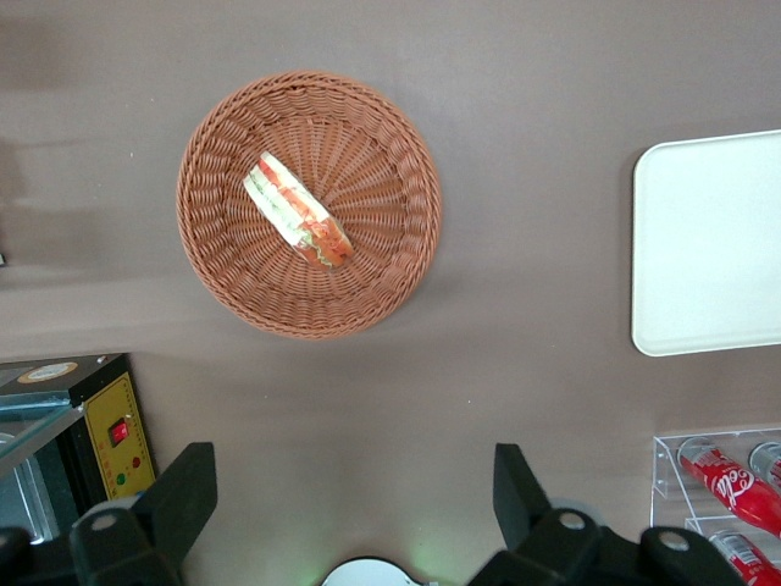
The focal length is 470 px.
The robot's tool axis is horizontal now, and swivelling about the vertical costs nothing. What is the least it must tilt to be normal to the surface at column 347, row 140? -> 89°
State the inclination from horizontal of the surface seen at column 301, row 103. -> 60°
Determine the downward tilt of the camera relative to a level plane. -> 76°
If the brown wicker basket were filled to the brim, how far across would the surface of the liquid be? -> 274 mm
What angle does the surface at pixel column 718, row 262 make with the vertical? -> 90°
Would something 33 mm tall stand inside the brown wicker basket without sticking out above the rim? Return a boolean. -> true
